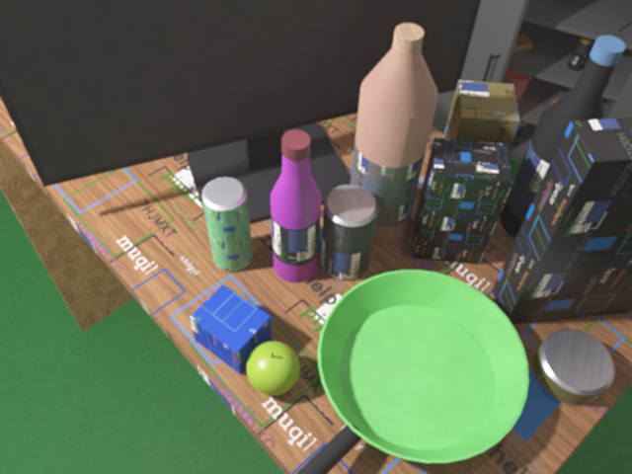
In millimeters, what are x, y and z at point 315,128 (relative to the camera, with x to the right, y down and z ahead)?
(-1, -172, 986)

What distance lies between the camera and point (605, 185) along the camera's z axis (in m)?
0.583

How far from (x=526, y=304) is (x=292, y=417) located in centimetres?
31.1

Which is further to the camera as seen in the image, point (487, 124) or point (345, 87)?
point (345, 87)

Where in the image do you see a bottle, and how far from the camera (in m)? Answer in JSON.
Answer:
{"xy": [394, 131], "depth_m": 0.694}

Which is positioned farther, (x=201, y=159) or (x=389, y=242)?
(x=201, y=159)

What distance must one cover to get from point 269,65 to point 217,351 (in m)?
0.357

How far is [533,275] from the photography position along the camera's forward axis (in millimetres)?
699

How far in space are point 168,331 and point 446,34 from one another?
539 mm

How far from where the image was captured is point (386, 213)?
0.808 metres

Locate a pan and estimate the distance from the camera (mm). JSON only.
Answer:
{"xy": [419, 369], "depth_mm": 746}

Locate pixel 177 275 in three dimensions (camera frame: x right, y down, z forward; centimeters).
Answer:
(-18.4, 5.0, 82.4)

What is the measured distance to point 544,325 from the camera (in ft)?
2.598

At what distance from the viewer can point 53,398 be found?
5.556ft

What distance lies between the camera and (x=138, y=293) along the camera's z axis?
80.5 centimetres

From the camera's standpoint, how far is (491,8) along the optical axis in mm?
1779

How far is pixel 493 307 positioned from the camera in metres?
0.756

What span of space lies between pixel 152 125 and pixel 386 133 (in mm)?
300

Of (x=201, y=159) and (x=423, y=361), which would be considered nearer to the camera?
(x=423, y=361)
